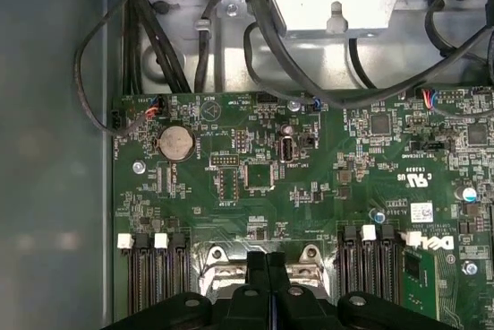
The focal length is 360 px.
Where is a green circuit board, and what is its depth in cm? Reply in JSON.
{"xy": [245, 172], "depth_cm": 21.3}
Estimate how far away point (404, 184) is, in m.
0.211
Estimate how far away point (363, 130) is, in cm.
21.3
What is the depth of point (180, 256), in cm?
20.7
